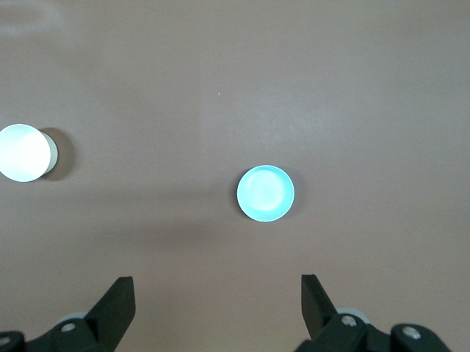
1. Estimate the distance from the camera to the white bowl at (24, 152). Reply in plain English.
The camera is 61.0 cm from the white bowl at (24, 152).
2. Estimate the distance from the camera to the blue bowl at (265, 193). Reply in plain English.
The camera is 63.5 cm from the blue bowl at (265, 193).
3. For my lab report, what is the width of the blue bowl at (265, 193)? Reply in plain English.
Probably around 12.5 cm.
